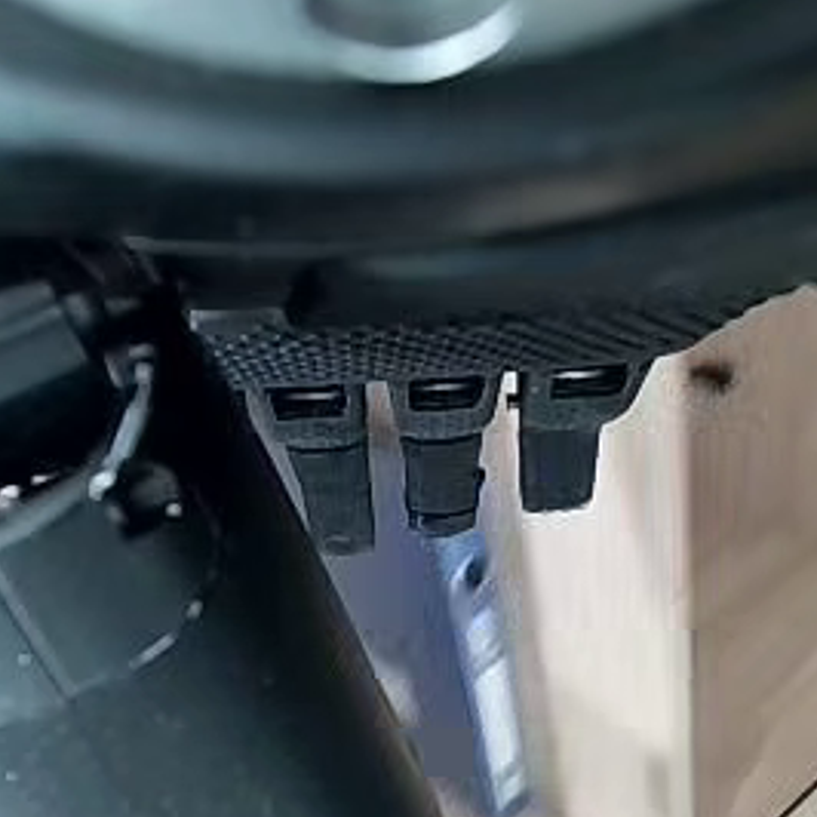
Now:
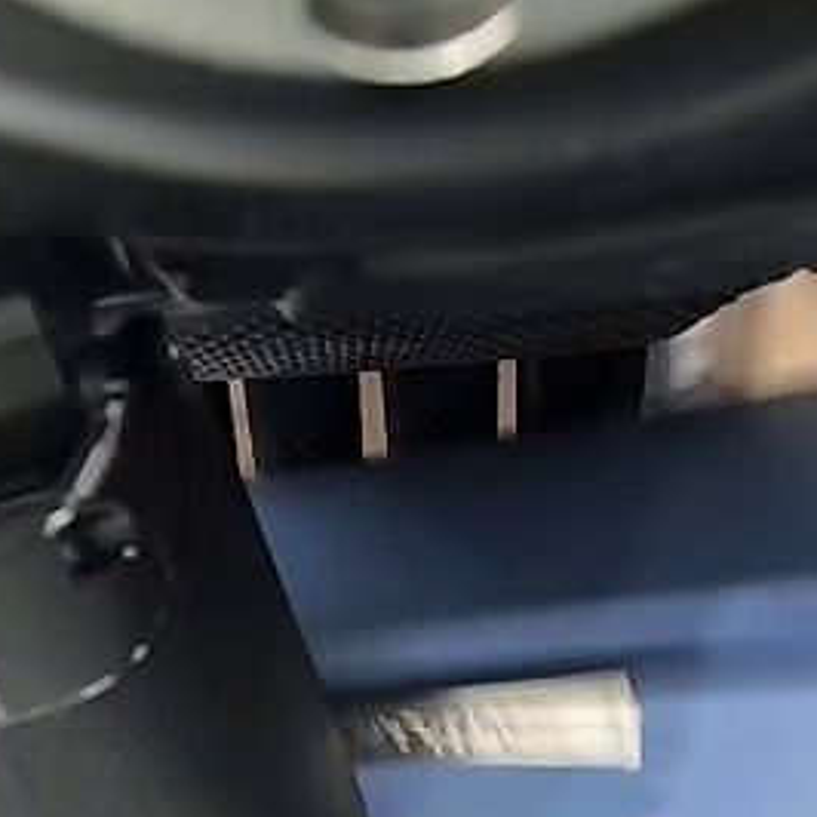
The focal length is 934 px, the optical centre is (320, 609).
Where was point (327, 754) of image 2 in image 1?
on the gripper
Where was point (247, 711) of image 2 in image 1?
on the gripper
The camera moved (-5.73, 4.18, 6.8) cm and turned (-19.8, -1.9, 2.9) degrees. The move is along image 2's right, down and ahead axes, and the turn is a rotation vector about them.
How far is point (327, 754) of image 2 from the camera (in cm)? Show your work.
In image 1: it moves with the camera, so can't triangulate
Depth ≈ 8.1 cm
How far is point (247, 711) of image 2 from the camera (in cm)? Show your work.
In image 1: it moves with the camera, so can't triangulate
Depth ≈ 7.3 cm
